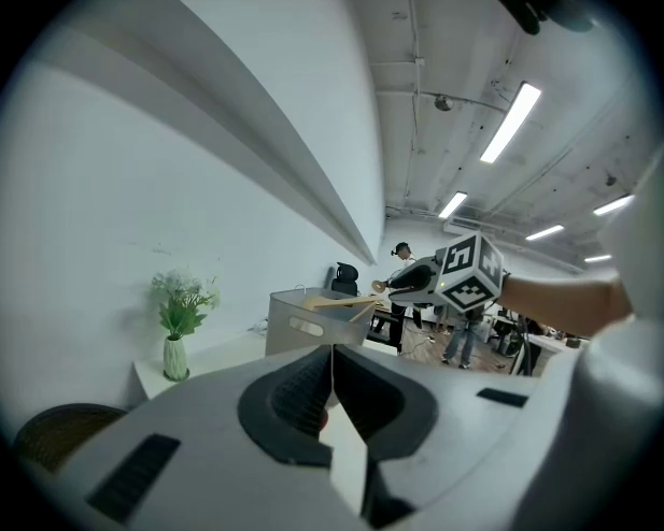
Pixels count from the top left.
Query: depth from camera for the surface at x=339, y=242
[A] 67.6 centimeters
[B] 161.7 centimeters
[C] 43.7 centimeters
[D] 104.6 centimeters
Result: B
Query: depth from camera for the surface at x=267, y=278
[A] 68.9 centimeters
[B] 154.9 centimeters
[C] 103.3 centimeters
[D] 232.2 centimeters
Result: A
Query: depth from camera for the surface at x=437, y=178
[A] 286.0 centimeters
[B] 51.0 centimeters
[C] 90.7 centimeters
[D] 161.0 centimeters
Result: A
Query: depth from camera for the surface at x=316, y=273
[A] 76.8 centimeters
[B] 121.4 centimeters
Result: B
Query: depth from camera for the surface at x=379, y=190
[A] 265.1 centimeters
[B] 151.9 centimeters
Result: A
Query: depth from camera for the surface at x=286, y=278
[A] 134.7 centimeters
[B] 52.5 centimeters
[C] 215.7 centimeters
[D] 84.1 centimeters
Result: D
